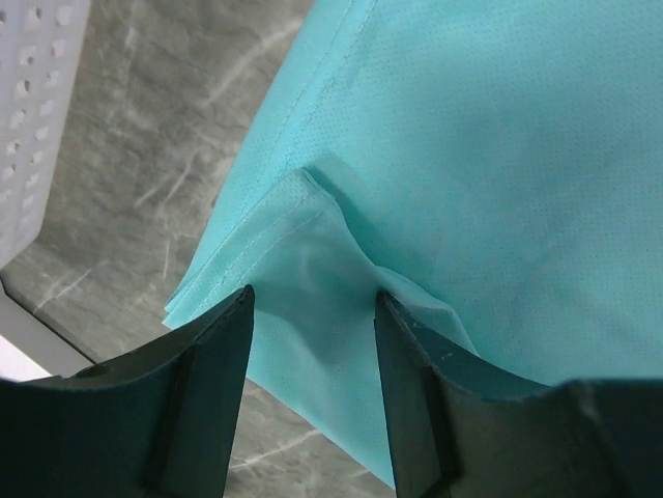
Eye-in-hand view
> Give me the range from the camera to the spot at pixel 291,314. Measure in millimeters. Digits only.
163
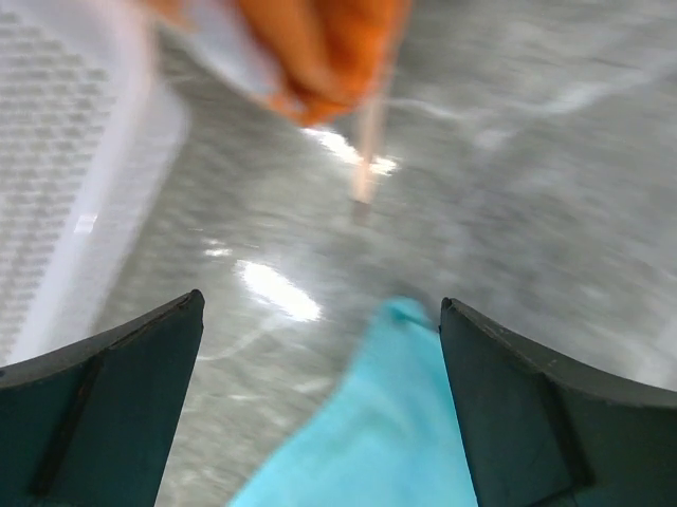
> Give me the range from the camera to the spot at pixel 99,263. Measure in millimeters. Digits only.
264
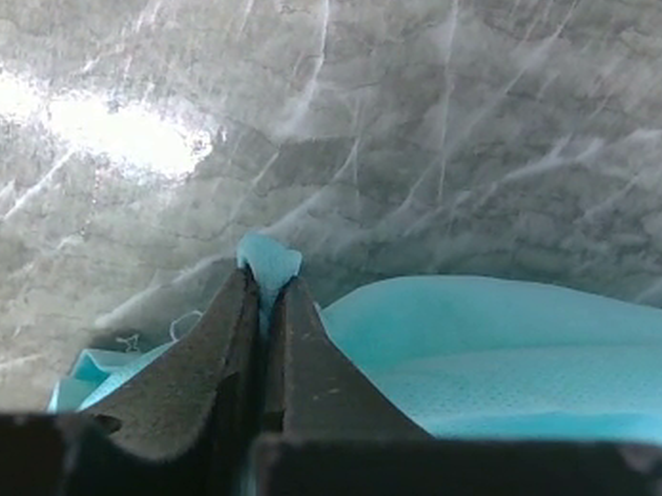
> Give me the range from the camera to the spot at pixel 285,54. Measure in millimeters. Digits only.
189
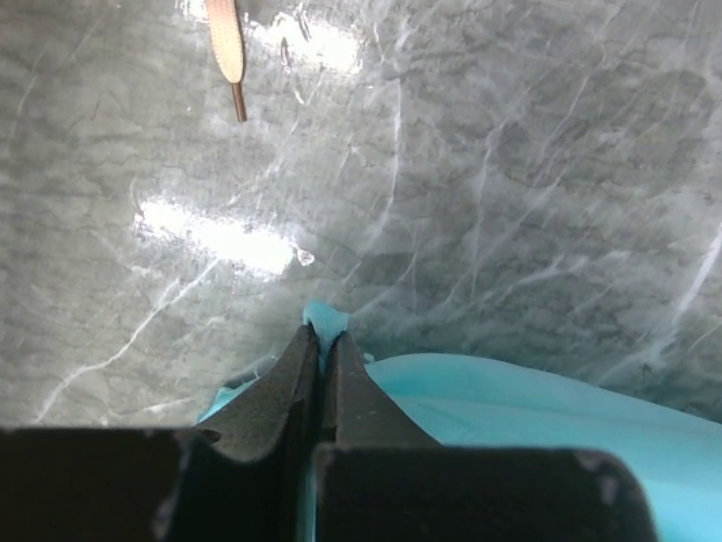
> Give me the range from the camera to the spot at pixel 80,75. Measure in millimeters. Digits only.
191
